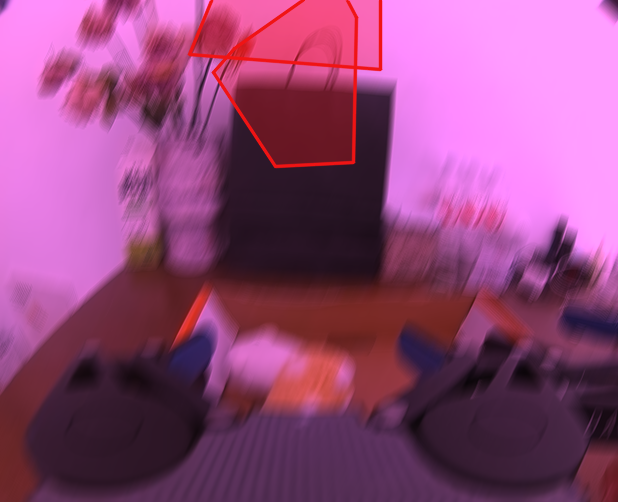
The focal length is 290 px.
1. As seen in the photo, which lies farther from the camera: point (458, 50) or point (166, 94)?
point (458, 50)
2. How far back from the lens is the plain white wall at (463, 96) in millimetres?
474 mm
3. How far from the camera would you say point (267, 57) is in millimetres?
454 mm
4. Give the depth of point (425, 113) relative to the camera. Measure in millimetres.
494 mm
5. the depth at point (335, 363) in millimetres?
224 mm
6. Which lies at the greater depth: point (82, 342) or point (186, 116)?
point (186, 116)
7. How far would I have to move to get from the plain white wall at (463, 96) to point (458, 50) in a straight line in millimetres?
112 mm
